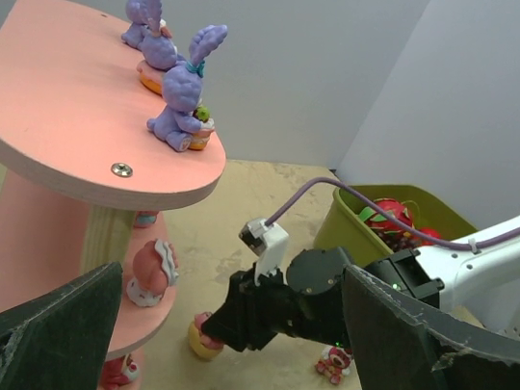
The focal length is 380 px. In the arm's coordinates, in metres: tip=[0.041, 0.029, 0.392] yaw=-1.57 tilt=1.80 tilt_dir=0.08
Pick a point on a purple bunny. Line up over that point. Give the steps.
Purple bunny: at (174, 126)
Where the gripper would land: (206, 323)
Offset right in the image ≈ -0.043 m
Offset up in the image ≈ 0.154 m
Image right, in the arm's axes = (cos(yaw), sin(yaw)) = (cos(-1.57), sin(-1.57)) = (0.001, -1.000)
Image up, in the arm's axes = (-sin(yaw), cos(yaw)) = (1.000, 0.001)
Move = offset right × image right + offset up × image up = -0.043 × (0.001, -1.000) + 0.154 × (1.000, 0.001) = (0.154, 0.043) m
Goal = tip + move = (0.041, 0.029) + (0.154, 0.043) = (0.195, 0.072) m
Length of the move = √(0.154² + 0.043²) = 0.160 m
Lined up to begin with (within 0.02 m)? 0.160 ≥ 0.02, so no
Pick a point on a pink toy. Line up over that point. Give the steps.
Pink toy: at (155, 264)
Where the gripper would land: (206, 323)
Offset right in the image ≈ -0.029 m
Offset up in the image ≈ 0.142 m
Image right, in the arm's axes = (cos(yaw), sin(yaw)) = (cos(-1.57), sin(-1.57)) = (0.001, -1.000)
Image up, in the arm's axes = (-sin(yaw), cos(yaw)) = (1.000, 0.001)
Move = offset right × image right + offset up × image up = -0.029 × (0.001, -1.000) + 0.142 × (1.000, 0.001) = (0.142, 0.029) m
Goal = tip + move = (0.041, 0.029) + (0.142, 0.029) = (0.183, 0.058) m
Length of the move = √(0.142² + 0.029²) = 0.145 m
Lined up to begin with (within 0.02 m)? 0.145 ≥ 0.02, so no
